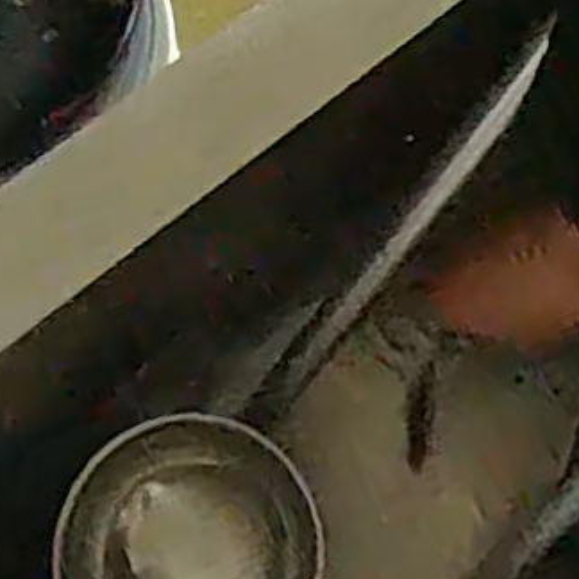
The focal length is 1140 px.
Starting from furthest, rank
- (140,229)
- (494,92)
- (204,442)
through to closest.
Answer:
(204,442)
(494,92)
(140,229)

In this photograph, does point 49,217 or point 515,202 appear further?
point 515,202

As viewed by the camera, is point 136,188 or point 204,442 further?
point 204,442

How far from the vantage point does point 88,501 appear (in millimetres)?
518

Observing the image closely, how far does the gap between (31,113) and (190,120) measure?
0.17 m

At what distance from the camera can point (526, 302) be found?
0.53m

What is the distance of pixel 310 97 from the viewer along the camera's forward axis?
42.0 centimetres

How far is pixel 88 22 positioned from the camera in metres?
0.56

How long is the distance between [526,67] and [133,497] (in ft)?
0.83

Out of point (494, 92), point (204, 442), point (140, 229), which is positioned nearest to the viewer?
point (140, 229)

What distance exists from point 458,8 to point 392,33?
3.1cm

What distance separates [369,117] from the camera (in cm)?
48.1

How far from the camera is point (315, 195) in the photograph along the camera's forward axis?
1.629ft

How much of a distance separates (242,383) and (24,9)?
0.699ft

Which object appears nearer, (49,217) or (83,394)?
(49,217)

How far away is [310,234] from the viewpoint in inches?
19.85

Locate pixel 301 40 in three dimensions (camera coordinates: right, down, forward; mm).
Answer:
(4, -94, 426)

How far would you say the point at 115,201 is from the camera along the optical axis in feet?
1.35

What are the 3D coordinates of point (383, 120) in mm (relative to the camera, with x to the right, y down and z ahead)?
(40, -72, 483)

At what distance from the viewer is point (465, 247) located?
0.52m

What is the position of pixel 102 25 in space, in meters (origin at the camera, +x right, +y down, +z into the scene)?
(-0.093, -0.131, 0.556)

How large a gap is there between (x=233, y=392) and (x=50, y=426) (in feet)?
0.27

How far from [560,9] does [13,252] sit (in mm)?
232
